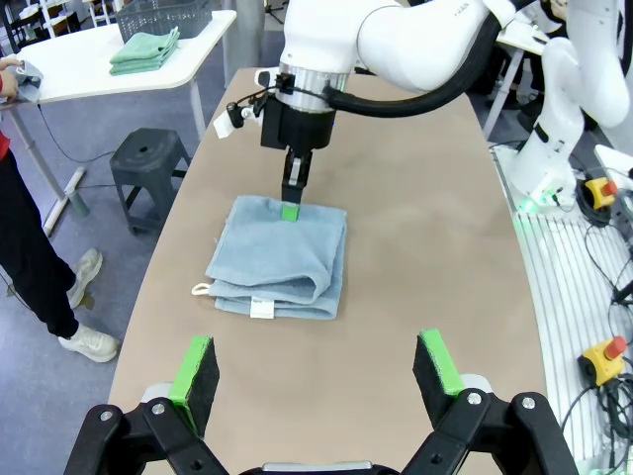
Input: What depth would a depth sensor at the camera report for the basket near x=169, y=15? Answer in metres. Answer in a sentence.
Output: Measured from the camera, the basket near x=169, y=15 is 0.906 meters away.
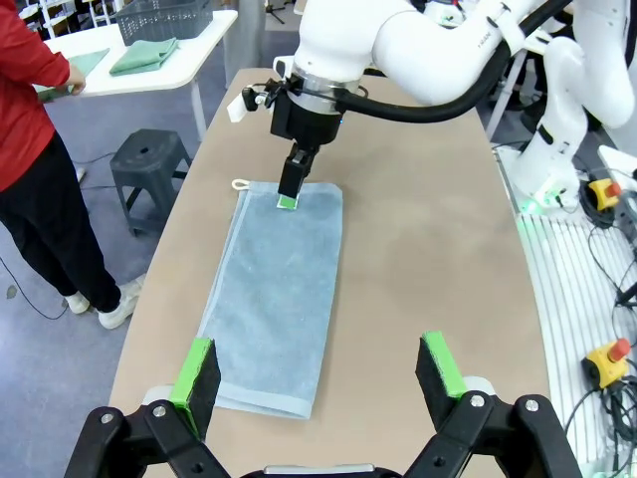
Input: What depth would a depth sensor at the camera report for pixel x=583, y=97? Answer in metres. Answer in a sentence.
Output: Measured from the camera, pixel x=583, y=97 is 0.543 meters away.
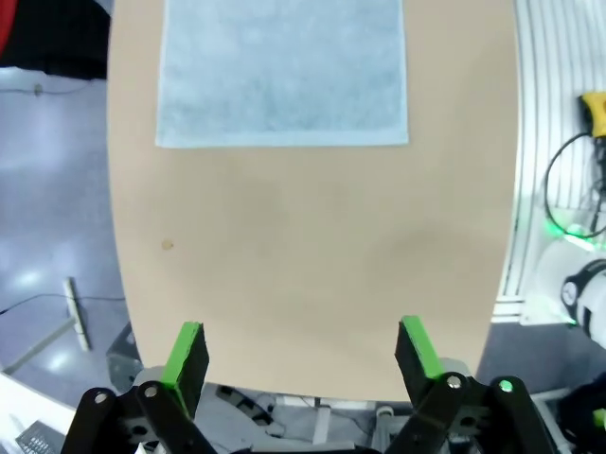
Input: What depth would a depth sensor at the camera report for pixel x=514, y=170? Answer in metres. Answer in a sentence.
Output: Measured from the camera, pixel x=514, y=170 is 0.393 meters away.
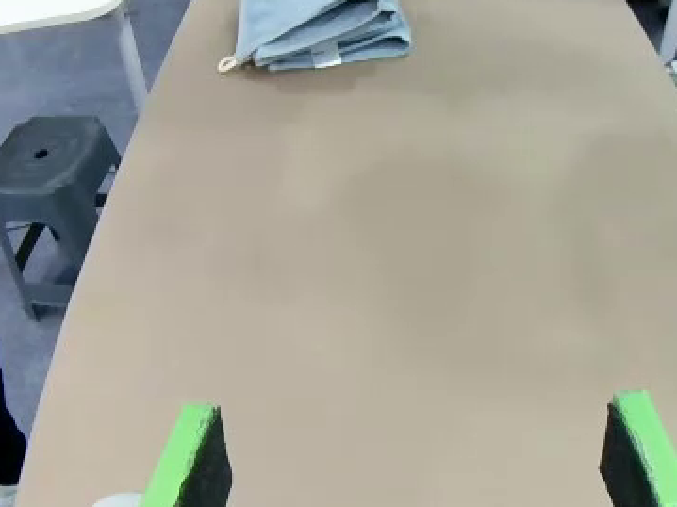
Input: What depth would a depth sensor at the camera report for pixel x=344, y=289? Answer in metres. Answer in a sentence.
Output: Measured from the camera, pixel x=344, y=289 is 0.537 meters away.
